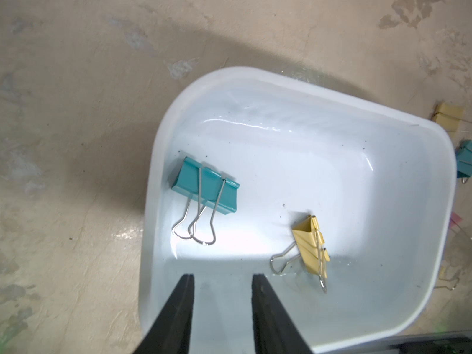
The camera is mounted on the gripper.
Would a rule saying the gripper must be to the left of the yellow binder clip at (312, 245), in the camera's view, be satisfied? yes
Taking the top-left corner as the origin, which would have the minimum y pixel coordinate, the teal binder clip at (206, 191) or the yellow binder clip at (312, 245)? the teal binder clip
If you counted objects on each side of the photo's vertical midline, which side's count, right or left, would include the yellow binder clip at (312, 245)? right
